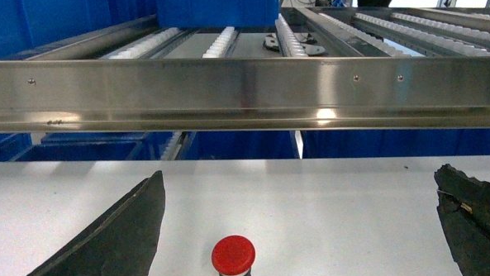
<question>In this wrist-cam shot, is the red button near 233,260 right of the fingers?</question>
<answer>no</answer>
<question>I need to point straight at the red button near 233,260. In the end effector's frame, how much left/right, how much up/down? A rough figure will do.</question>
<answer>left 1 in, down 7 in</answer>
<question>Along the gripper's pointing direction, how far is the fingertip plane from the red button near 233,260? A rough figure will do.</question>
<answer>4 in</answer>
